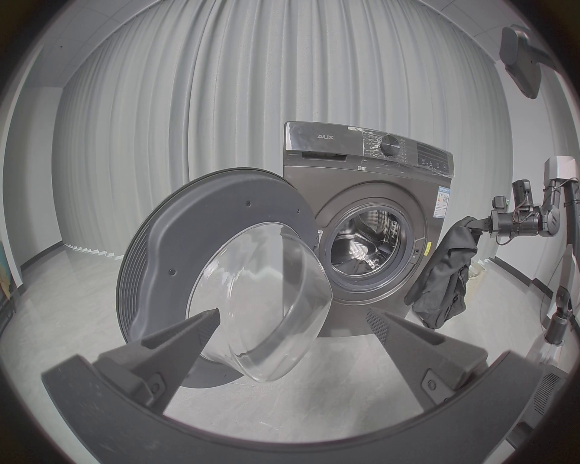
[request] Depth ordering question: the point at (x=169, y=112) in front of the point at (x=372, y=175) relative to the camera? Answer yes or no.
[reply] no
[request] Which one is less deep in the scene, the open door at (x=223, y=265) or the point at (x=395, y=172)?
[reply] the open door at (x=223, y=265)
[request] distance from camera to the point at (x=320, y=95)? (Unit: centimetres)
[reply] 72.3 cm
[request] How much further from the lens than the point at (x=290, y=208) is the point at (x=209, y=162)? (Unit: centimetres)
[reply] 58.1 cm
